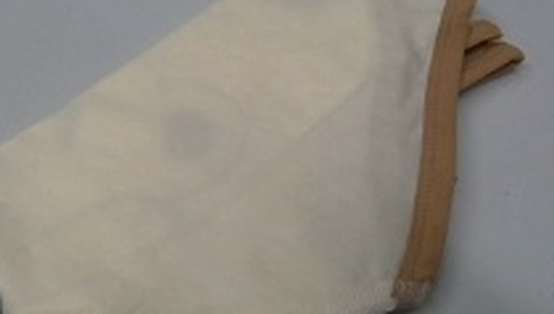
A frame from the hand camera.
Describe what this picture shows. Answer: A cream-coloured cloth item with brown edging and a brown loop or strap lies on a plain grey surface.
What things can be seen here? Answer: cream cloth item with brown trim, grey surface
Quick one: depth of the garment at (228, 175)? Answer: 20.6 centimeters.
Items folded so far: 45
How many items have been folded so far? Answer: 45 items
